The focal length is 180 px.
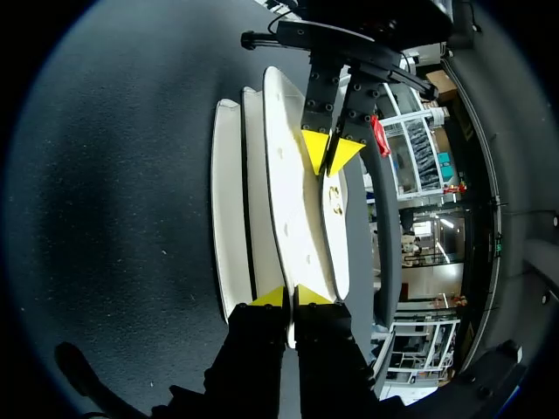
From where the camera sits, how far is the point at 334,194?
0.541 feet

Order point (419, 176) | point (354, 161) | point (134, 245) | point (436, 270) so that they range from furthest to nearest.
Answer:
point (436, 270)
point (419, 176)
point (354, 161)
point (134, 245)

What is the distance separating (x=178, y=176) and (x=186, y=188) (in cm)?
1.1

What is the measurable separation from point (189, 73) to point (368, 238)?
50.5cm

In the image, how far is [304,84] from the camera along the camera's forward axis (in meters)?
0.286

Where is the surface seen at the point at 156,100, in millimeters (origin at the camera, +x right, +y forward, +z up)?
(-99, 90, 87)

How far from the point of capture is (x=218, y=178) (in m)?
0.133

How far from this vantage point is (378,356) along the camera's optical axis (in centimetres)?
105.0

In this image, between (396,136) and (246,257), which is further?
(396,136)

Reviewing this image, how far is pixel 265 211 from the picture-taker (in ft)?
0.416

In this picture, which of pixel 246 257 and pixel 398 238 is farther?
pixel 398 238

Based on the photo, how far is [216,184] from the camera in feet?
0.429

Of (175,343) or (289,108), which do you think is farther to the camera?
(289,108)

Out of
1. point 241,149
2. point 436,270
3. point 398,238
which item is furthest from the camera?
point 436,270

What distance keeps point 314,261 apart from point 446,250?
5.024 m

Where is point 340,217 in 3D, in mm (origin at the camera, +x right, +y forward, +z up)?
(48, 172, -1)

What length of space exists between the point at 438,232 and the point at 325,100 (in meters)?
5.038

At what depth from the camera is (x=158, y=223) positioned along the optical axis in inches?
3.74

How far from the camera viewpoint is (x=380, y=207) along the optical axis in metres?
0.918

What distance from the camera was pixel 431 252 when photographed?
3593 mm

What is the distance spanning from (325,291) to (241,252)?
7.9cm

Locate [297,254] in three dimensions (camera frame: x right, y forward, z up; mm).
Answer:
(5, 121, -25)

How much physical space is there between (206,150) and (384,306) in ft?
3.791
